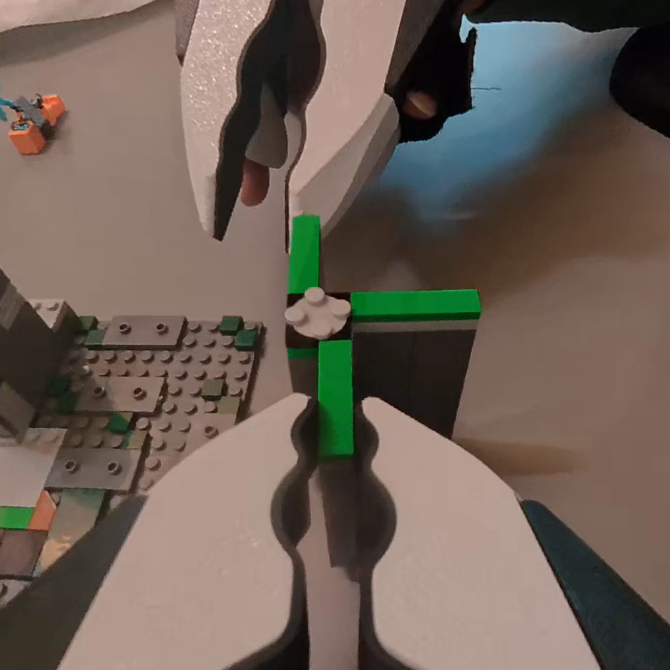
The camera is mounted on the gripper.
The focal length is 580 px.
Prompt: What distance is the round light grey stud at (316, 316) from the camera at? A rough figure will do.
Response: 6 inches.

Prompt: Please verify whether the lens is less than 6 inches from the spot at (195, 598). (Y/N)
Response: Y.

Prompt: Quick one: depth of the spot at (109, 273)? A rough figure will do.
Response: 11 inches.

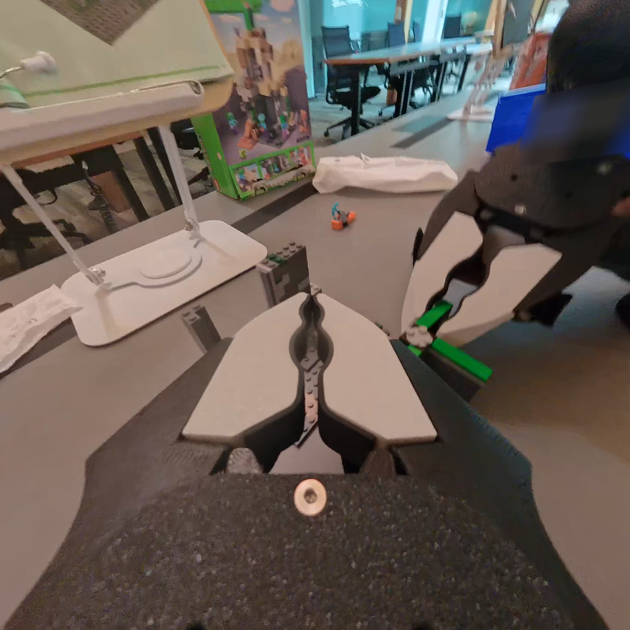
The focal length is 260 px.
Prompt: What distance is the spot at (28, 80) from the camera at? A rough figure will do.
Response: 7 inches.

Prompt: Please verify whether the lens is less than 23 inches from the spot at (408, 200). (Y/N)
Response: Y.

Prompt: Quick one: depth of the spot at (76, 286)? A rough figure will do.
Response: 13 inches.

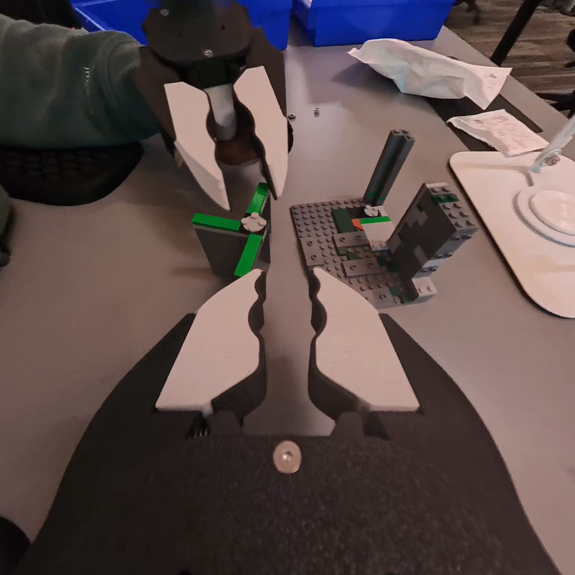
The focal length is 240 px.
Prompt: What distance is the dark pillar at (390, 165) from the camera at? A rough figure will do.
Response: 9 inches.

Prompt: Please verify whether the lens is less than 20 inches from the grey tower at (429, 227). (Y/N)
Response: Y.

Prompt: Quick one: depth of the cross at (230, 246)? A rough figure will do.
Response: 7 inches.

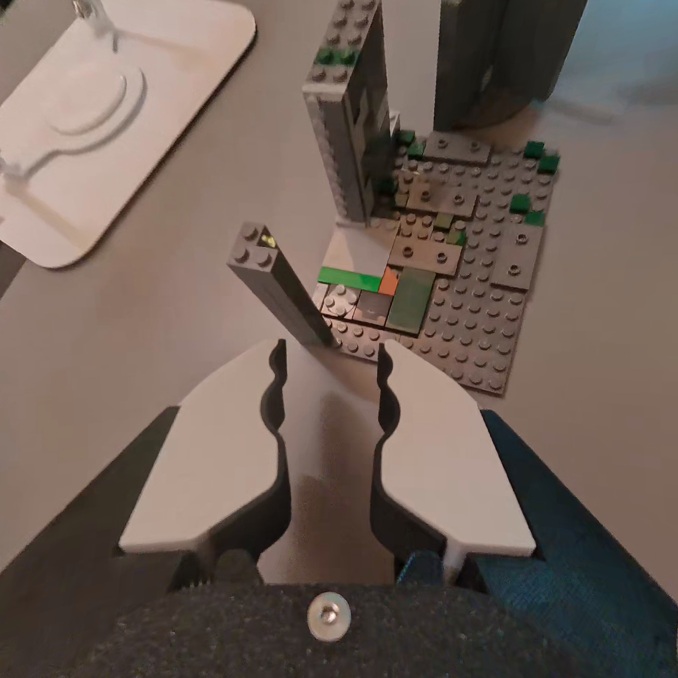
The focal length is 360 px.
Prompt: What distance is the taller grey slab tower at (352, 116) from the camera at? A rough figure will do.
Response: 6 inches.

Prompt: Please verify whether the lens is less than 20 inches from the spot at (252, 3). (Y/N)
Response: Y.

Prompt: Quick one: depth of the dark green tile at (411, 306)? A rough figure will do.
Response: 7 inches.

